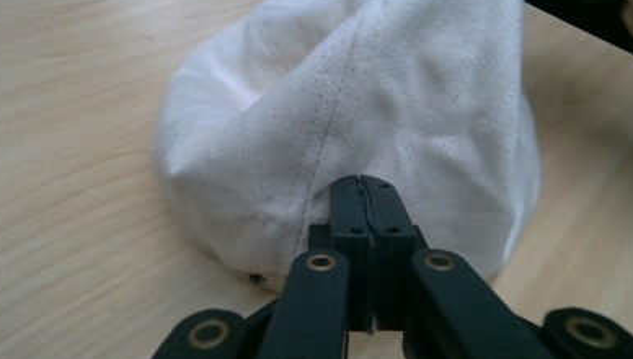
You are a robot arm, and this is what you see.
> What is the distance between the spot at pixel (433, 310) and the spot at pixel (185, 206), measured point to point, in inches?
Straight line: 3.6 in.
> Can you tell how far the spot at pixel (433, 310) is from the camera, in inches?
It's roughly 2.4 in from the lens.
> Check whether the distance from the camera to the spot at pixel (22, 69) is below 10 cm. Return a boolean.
false
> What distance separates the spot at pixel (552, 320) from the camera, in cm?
Looks like 5.7 cm.
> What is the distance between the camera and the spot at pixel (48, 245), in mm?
That's 143 mm.
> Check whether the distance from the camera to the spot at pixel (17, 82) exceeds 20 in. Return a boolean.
false
